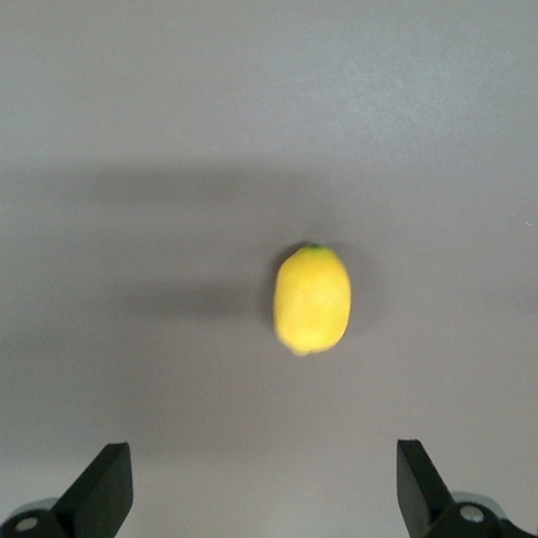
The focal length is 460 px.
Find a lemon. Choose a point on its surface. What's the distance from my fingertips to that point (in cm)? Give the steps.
Where the fingertips would meet: at (264, 449), depth ≈ 16.4 cm
Lemon: at (313, 287), depth ≈ 34.5 cm
Forward = object depth - fingertip depth = 34.5 - 16.4 = 18.1 cm
Right of the fingertips ≈ 2.5 cm
Down from the fingertips ≈ -5.7 cm
Total distance = √(forward² + right² + down²) = √(18.1² + 2.5² + (-5.7)²) = 19.1 cm
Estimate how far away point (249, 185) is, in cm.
37.3
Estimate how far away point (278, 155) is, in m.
0.366
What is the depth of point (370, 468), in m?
0.463
